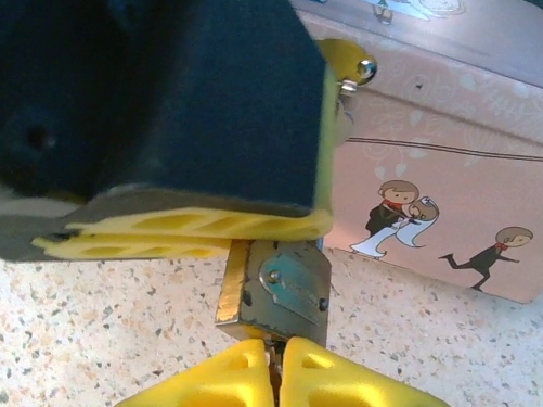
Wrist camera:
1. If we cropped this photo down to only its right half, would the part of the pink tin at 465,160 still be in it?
yes
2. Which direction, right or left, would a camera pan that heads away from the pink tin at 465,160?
left
